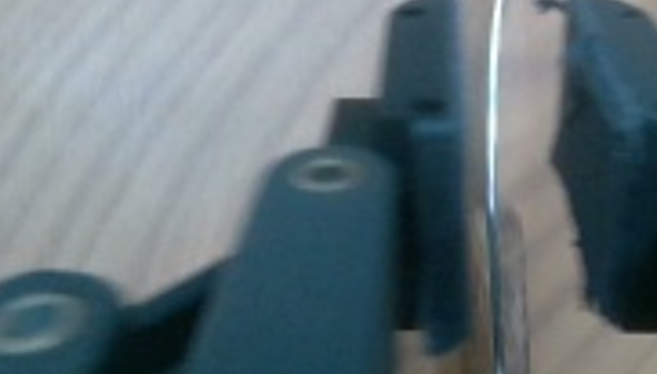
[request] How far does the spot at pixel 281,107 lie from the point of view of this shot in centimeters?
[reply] 14.7cm
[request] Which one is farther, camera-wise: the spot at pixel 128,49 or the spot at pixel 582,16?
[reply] the spot at pixel 128,49
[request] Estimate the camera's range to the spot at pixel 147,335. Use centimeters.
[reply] 7.4cm
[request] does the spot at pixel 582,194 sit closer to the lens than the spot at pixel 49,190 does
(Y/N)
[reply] Y
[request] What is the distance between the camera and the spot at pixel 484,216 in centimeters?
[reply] 14.6cm
